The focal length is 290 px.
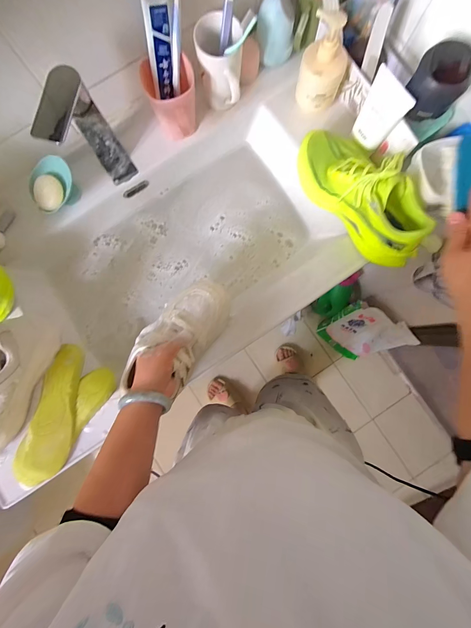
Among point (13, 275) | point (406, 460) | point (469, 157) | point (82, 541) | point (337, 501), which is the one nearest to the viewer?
point (337, 501)

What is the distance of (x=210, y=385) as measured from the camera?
1295 millimetres

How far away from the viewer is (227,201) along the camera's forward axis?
630 mm

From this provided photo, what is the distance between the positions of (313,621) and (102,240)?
0.656 m

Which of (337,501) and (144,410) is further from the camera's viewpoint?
(144,410)

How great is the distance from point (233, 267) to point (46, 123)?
0.376 m

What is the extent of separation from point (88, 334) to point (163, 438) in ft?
2.601

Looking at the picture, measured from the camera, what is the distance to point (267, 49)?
53.4 centimetres

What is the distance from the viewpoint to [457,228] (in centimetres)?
34.5

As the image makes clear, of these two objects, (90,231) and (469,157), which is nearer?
(469,157)

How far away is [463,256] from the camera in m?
0.330

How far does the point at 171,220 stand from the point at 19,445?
1.686ft

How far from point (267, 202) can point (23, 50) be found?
1.469 ft

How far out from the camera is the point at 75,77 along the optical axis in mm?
393

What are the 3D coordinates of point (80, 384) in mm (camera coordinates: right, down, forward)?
(-277, 125, 517)

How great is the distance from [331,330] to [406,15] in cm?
93.5

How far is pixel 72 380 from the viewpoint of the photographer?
51.5cm

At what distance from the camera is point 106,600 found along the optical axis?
0.196m

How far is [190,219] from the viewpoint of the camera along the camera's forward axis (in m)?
0.630

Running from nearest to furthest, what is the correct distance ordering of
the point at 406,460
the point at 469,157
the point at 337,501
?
the point at 337,501 → the point at 469,157 → the point at 406,460

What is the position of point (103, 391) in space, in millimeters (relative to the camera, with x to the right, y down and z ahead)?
(-235, 138, 512)

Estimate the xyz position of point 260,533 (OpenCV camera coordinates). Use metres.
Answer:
(0.019, 0.163, 0.215)

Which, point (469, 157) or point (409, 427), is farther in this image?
point (409, 427)
